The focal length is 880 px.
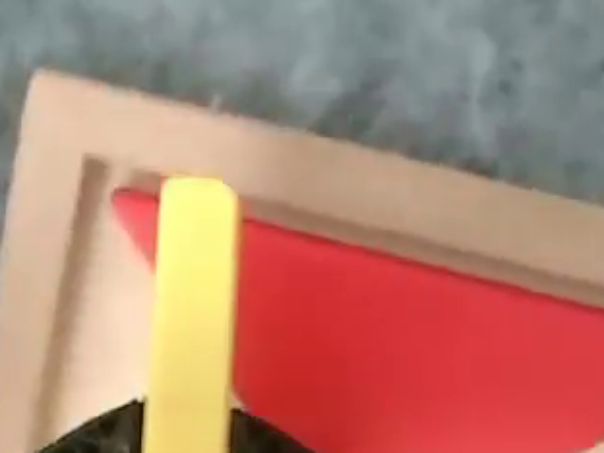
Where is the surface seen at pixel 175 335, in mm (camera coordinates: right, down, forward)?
(-15, 13, 103)

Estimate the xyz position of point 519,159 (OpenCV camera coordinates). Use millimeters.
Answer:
(33, -10, 140)

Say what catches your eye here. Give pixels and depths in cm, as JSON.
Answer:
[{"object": "tray", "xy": [33, 254], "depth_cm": 13.0}, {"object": "red triangle", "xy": [436, 372], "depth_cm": 13.5}]

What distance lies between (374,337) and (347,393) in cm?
1.0

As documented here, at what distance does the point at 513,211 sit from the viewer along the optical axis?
0.432ft

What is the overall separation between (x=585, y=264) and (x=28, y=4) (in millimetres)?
91

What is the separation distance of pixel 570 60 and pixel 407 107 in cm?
2.4

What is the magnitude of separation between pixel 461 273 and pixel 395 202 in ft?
0.049

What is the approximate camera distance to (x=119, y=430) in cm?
11.4

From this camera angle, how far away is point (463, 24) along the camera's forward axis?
0.134 meters

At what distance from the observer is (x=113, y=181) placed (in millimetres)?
131

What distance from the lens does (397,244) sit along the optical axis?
0.440 feet

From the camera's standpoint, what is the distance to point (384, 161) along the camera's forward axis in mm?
130

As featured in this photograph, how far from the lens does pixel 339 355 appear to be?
0.134 meters

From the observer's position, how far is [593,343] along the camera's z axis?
0.135 m
